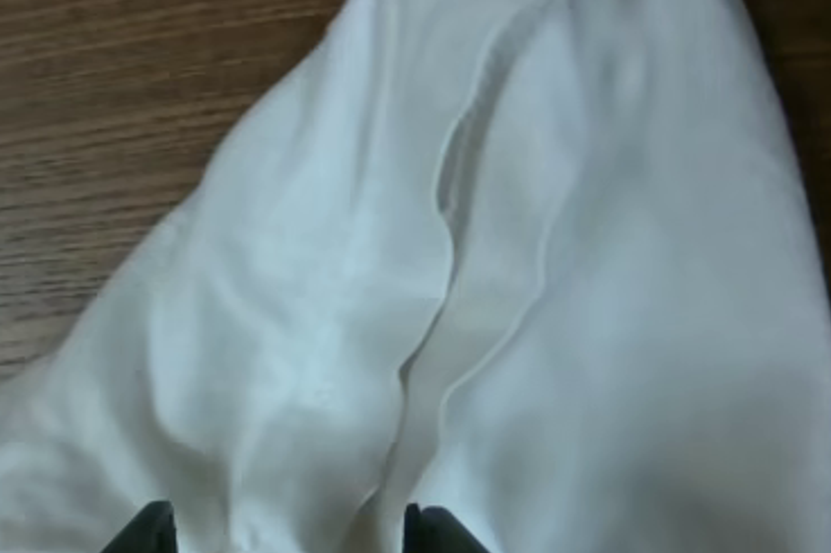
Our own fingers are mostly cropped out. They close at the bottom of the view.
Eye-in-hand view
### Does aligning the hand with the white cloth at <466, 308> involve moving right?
yes

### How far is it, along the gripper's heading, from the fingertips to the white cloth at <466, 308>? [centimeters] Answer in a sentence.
The axial distance from the jaws to the white cloth at <466, 308> is 4.0 centimeters.

